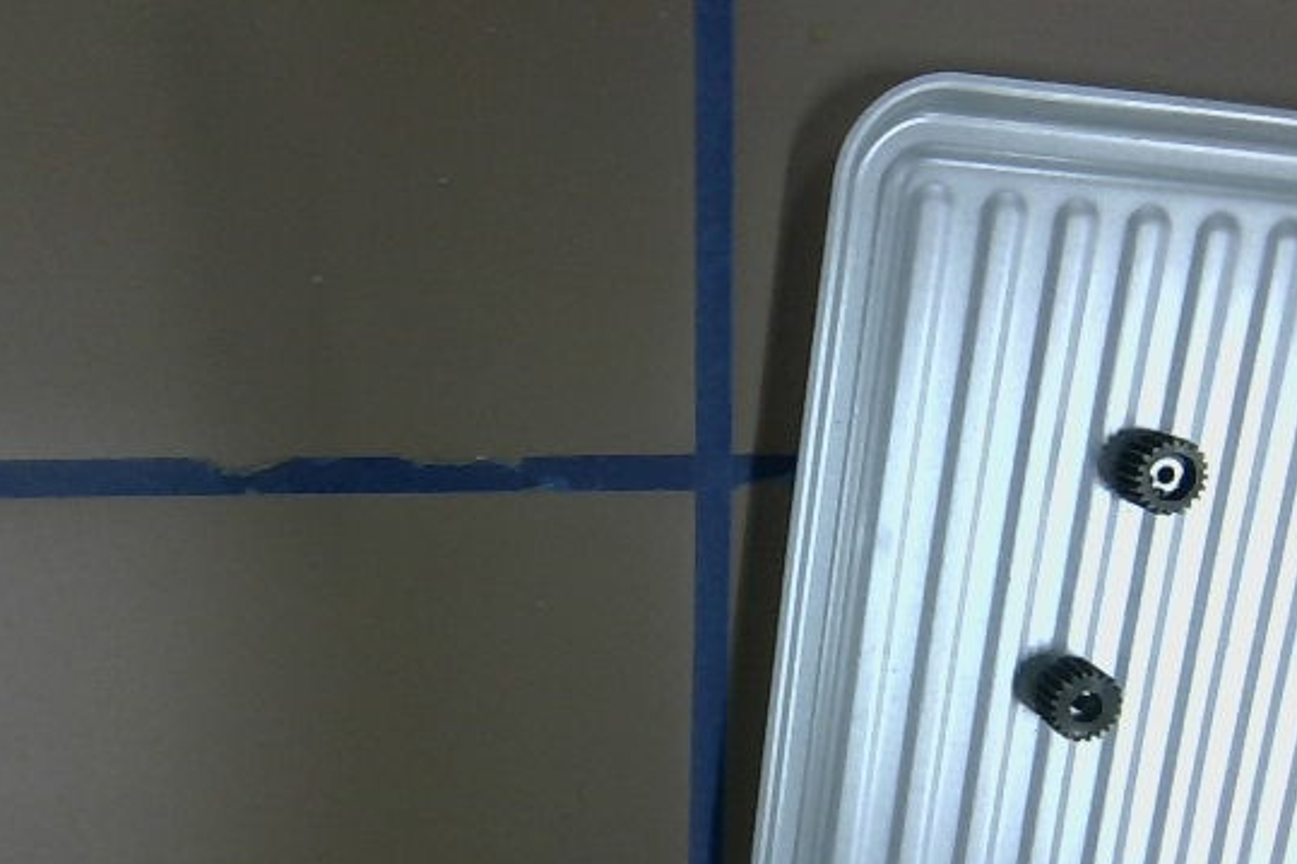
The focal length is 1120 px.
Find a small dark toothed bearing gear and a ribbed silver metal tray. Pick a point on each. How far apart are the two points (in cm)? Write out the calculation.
Small dark toothed bearing gear: at (1156, 470), depth ≈ 31.2 cm
Ribbed silver metal tray: at (1069, 265), depth ≈ 30.5 cm
Difference across the image ≈ 6.2 cm
Depth difference = 31.2 − 30.5 = 0.7 cm
Distance = √(difference across the image² + depth difference²) = √(6.2² + 0.7²) = 6.2 cm
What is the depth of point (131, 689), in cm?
30.8
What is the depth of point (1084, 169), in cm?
30.0
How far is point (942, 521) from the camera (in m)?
0.317
